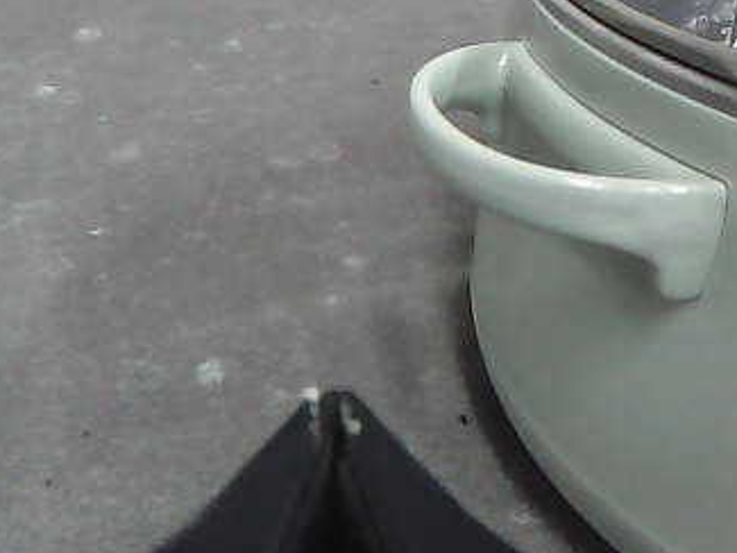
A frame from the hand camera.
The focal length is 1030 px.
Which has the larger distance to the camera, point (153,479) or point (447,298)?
point (447,298)
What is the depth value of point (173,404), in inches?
12.2 inches
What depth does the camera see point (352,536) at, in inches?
4.1 inches
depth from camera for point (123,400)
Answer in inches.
12.3 inches
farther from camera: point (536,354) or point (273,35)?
point (273,35)
